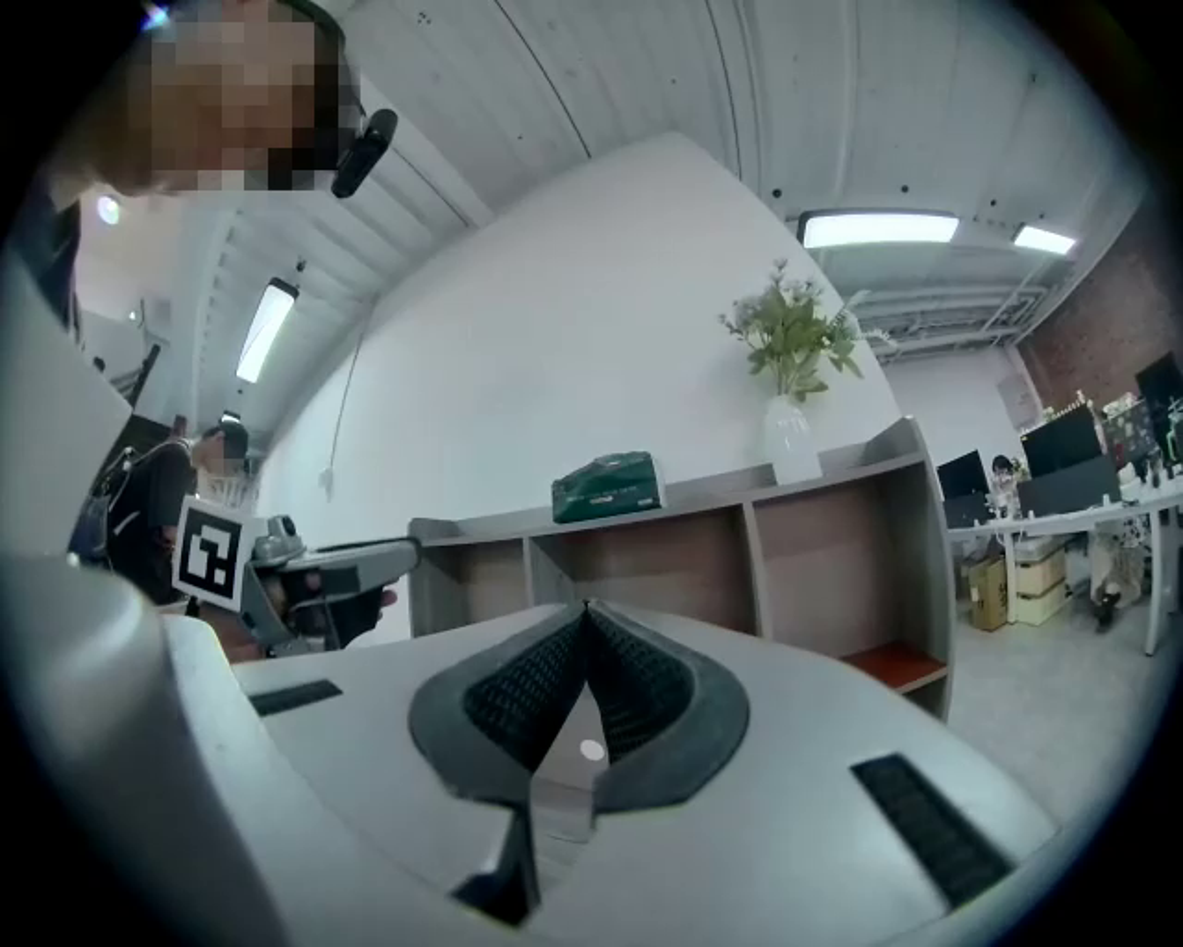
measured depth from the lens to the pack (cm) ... 39.4
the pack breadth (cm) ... 8.8
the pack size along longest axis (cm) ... 15.9
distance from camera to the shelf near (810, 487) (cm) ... 29.2
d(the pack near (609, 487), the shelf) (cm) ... 26.4
